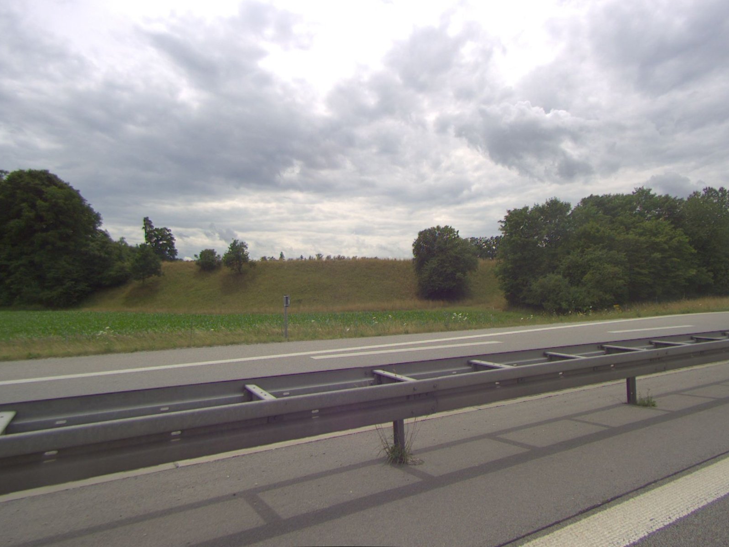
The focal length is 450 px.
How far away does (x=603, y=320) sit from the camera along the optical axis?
19.0 m

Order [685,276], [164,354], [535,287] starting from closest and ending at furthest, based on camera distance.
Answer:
[164,354]
[535,287]
[685,276]

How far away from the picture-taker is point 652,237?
58.1 m

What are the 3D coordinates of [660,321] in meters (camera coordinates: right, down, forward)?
(12.18, 1.90, 18.88)

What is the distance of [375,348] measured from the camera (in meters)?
10.9

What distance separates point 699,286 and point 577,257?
919 inches

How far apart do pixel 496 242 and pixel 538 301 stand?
9.78 meters

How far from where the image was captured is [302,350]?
34.5 ft

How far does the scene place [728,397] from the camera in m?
6.21

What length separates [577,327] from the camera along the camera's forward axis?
53.3 feet

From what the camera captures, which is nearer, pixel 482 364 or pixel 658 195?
pixel 482 364

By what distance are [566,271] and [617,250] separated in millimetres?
6208

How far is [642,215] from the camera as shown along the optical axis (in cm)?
6847

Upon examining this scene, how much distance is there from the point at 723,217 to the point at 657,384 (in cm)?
7460

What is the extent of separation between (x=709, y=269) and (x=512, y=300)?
92.7 feet

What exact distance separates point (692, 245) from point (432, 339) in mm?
65387

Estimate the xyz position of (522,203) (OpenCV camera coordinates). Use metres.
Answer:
(23.15, -9.94, 66.73)

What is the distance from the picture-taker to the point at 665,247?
5869 cm

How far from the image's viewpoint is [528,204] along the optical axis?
2622 inches

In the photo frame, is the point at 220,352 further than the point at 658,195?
No

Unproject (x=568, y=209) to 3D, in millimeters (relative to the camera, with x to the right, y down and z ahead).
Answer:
(29568, -8875, 66112)

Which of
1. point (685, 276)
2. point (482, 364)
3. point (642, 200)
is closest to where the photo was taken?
point (482, 364)
